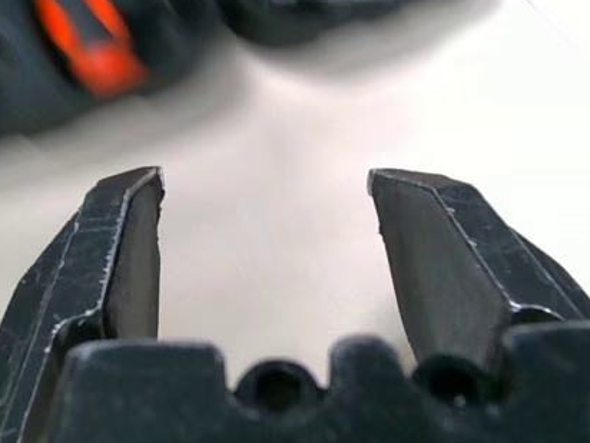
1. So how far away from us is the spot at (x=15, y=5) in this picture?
189 mm
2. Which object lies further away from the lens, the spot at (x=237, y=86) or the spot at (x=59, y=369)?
the spot at (x=237, y=86)
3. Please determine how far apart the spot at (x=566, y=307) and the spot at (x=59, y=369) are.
58 mm
